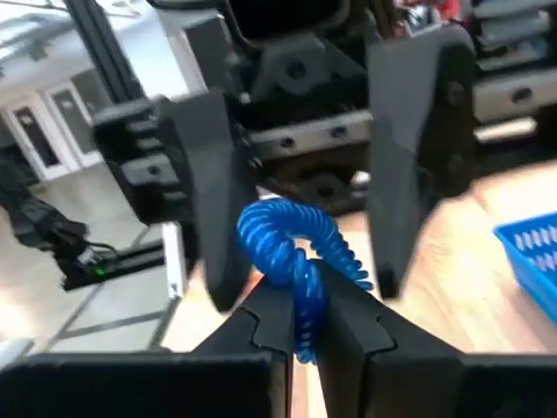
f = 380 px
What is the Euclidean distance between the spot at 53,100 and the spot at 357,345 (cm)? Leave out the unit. 539.7
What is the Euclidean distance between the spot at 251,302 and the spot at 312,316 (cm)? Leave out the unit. 1.6
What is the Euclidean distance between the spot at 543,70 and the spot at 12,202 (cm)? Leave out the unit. 70.1
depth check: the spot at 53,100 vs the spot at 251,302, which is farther spot at 53,100
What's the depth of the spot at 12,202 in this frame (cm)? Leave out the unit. 59.0
